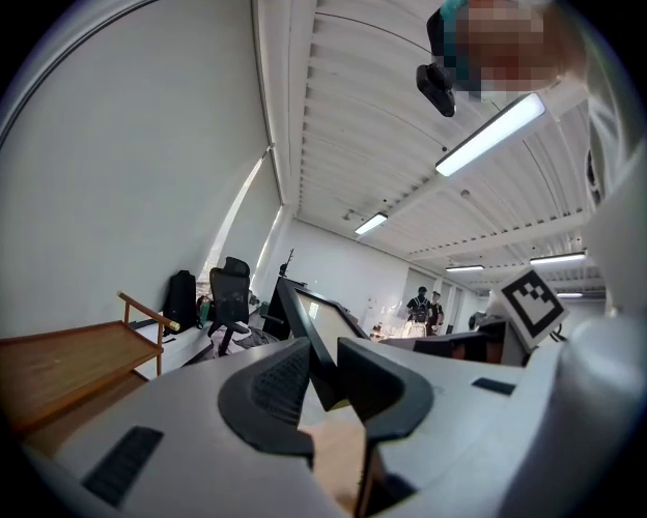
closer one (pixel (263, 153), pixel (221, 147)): pixel (221, 147)
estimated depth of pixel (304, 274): 444cm
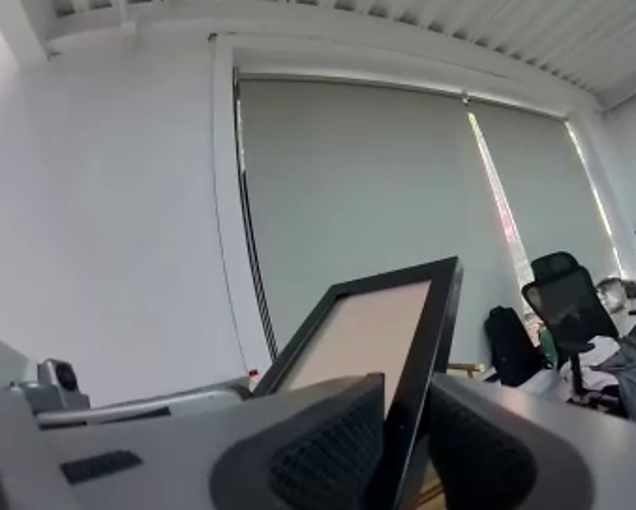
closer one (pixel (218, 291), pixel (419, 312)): pixel (419, 312)
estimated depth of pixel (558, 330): 125cm
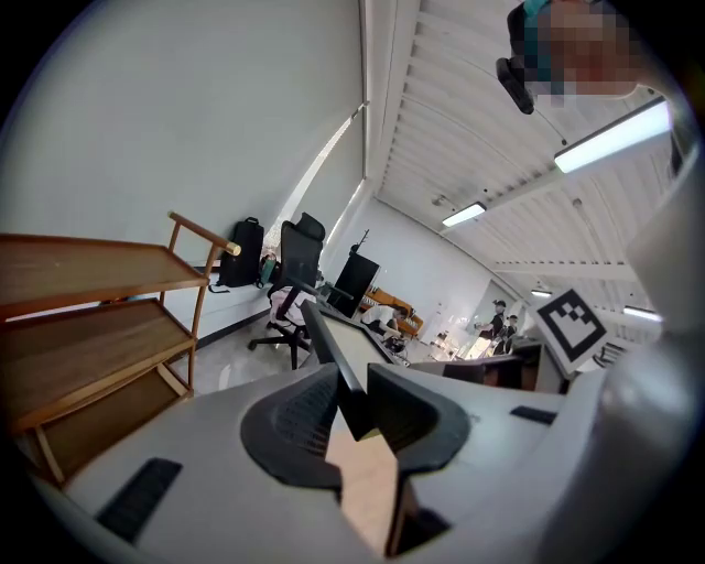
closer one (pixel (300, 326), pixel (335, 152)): pixel (300, 326)
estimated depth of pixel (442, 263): 416cm
